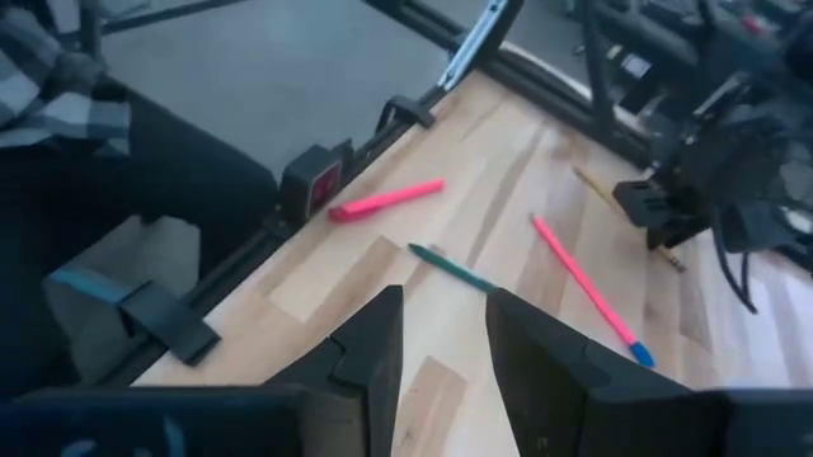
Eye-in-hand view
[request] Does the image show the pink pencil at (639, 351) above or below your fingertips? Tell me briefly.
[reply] In the image, the pink pencil at (639, 351) is below the fingertips.
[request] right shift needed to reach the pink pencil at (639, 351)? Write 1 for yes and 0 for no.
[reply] 1
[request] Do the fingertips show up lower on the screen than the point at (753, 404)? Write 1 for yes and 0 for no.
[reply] 0.
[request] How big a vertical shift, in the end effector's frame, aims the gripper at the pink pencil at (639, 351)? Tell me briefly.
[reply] A correction of 7.2 inches down.
